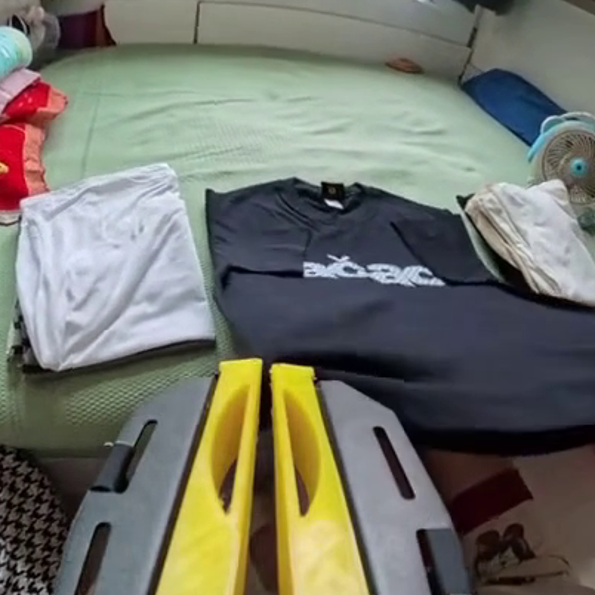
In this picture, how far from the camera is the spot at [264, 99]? 129.1 centimeters.
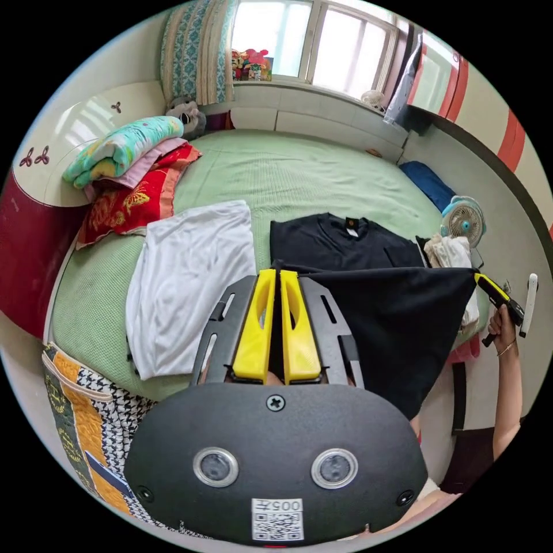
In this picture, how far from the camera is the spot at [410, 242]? 50.4 centimeters.
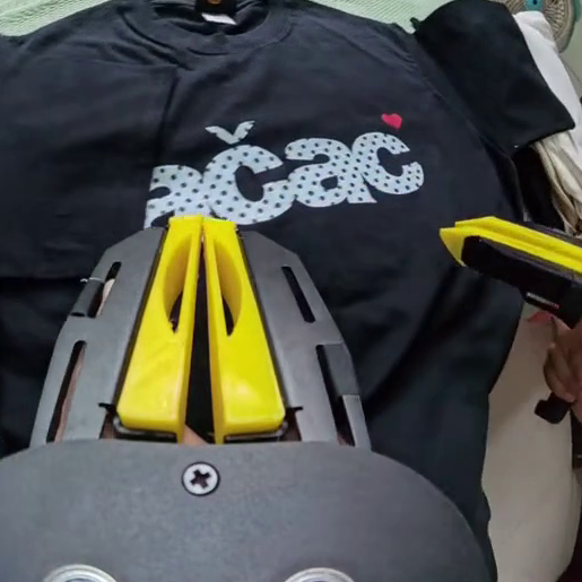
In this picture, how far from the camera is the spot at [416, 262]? 27.0 centimeters.
